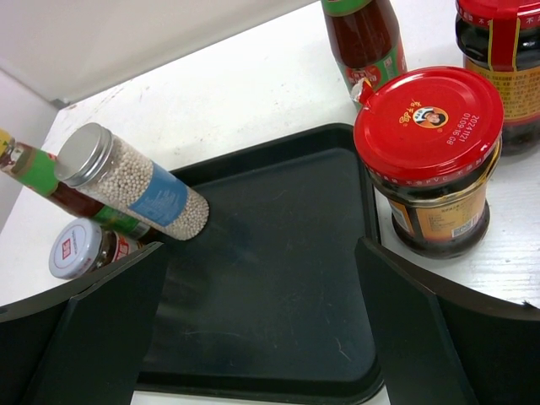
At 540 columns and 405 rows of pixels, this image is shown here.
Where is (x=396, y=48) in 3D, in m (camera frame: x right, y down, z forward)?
(0.096, -0.121, 0.254)

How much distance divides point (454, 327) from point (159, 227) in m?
0.319

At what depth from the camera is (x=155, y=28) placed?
22.61 inches

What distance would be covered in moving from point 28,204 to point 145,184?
462 millimetres

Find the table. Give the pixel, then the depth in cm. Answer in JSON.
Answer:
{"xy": [254, 84], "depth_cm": 44.7}

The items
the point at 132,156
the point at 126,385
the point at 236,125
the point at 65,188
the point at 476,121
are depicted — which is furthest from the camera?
the point at 236,125

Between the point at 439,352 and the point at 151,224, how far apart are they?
31.2 centimetres

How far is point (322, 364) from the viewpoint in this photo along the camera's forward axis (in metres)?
0.256

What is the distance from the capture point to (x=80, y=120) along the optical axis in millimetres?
664

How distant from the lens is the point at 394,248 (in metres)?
0.270

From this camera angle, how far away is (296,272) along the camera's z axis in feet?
0.985

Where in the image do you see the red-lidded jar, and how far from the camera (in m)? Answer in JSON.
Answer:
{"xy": [429, 126], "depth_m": 0.153}

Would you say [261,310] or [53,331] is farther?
[261,310]

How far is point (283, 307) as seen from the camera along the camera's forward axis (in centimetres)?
29.1

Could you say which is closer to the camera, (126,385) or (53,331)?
(53,331)

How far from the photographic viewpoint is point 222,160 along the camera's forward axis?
0.378 meters

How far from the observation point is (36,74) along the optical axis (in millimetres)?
712

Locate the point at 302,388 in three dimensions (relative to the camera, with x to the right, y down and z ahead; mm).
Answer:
(24, 140, 253)

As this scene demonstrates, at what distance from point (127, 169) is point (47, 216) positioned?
0.377m
